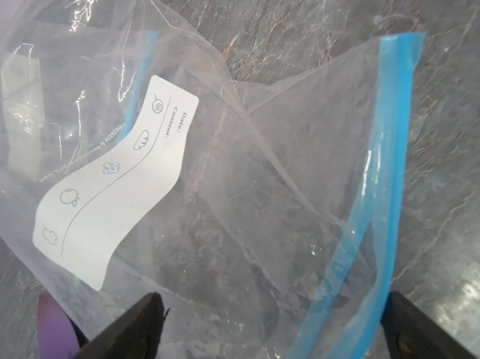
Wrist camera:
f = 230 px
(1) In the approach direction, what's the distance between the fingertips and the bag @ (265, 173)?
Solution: Roughly 88 mm.
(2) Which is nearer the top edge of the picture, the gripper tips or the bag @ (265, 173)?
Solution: The bag @ (265, 173).
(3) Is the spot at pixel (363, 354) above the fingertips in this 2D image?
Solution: No.
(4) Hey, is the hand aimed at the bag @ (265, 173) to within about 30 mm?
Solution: Yes.
